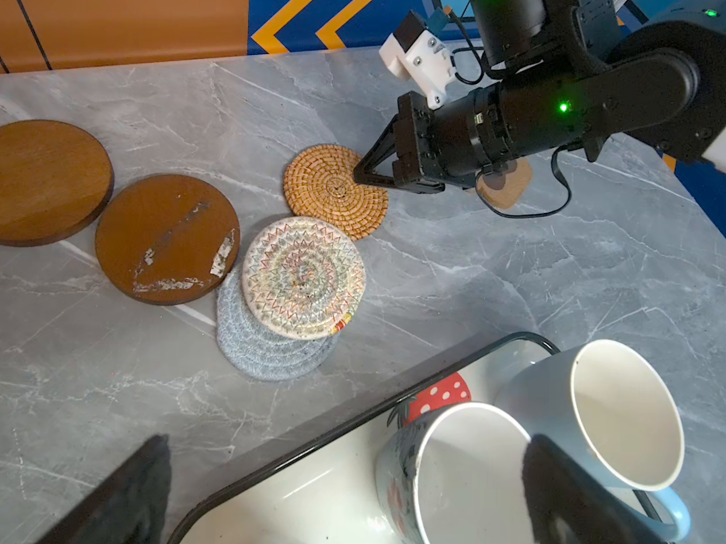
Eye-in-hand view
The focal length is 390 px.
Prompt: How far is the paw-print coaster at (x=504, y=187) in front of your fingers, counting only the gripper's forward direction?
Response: It's 360 millimeters.

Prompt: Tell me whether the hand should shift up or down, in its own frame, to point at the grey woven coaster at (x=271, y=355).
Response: For pointing at the grey woven coaster at (x=271, y=355), the required vertical shift in the end effector's frame is down.

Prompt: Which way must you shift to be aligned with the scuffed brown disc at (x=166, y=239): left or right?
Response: The answer is left.

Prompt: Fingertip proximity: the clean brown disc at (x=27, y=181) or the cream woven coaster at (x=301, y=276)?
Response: I'd say the cream woven coaster.

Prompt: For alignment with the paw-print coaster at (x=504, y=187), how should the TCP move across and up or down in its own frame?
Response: The alignment correction needed for the paw-print coaster at (x=504, y=187) in the gripper frame is 185 millimeters right and 62 millimeters down.

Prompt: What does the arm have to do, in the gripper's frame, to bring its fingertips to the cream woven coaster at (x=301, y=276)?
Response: It's 37 millimeters left, 87 millimeters down and 222 millimeters forward.

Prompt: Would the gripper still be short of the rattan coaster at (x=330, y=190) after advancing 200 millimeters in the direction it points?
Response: Yes

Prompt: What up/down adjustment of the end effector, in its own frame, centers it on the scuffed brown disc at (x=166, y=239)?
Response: The up/down move of the end effector in its own frame that lines it up with the scuffed brown disc at (x=166, y=239) is 54 millimeters down.

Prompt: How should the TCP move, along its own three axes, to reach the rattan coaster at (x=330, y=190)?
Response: Measured from the fingertips in gripper coordinates, the rattan coaster at (x=330, y=190) lies 14 millimeters left, 44 millimeters down and 304 millimeters forward.

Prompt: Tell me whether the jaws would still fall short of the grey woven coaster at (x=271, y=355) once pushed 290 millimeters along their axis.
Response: No

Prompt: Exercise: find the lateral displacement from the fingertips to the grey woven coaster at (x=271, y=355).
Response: Should be 58 millimeters left.

